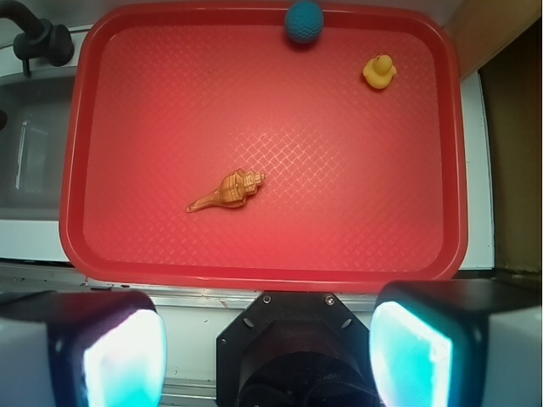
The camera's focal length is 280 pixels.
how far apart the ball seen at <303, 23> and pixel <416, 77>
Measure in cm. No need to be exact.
~14 centimetres
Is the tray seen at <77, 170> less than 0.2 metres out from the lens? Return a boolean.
false
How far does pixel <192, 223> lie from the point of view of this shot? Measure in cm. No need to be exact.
About 30 centimetres.
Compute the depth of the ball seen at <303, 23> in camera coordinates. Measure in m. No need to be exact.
The ball seen at <303, 23> sits about 0.28 metres away.
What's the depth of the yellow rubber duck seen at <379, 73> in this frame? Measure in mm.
Close to 294 millimetres.
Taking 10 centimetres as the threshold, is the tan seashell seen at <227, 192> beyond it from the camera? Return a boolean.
true
